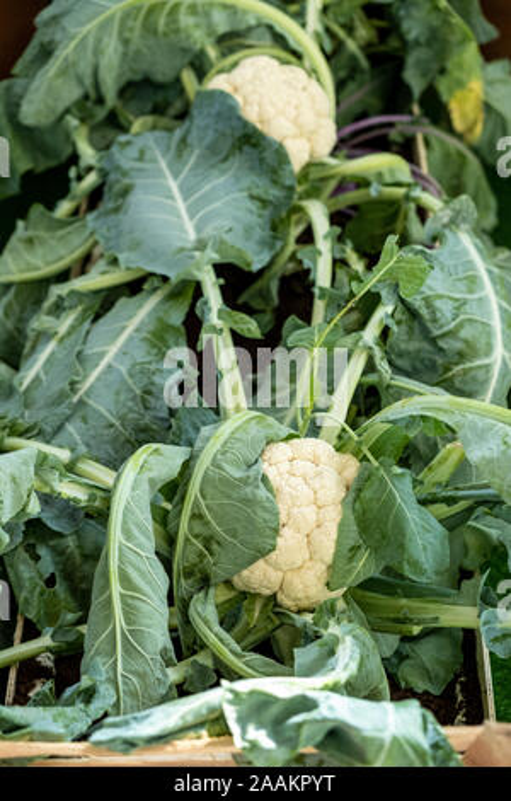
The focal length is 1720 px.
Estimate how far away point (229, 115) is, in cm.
186.3
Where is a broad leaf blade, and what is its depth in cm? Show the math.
Location: (133, 588)
Edge pixels: (123, 711), (147, 445)
Size in the image = √((147 - 123)² + (711 - 445)²) = 267 px
Real size ≈ 22.2 cm
Distance = focal length × real size / size in the image = 1720 × 22.2 / 267 = 143.0 cm
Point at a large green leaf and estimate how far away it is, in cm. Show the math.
Location: (292, 725)
Edge pixels: (104, 721), (445, 738)
Size in the image = √((445 - 104)² + (738 - 721)²) = 341 px
Real size ≈ 24.5 cm
Distance = focal length × real size / size in the image = 1720 × 24.5 / 341 = 123.6 cm
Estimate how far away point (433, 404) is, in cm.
148.9
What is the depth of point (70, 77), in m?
1.997
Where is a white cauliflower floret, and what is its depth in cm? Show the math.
Location: (302, 522)
Edge pixels: (287, 607), (317, 440)
Size in the image = √((317 - 287)² + (607 - 440)²) = 170 px
Real size ≈ 14.6 cm
Distance = focal length × real size / size in the image = 1720 × 14.6 / 170 = 147.7 cm
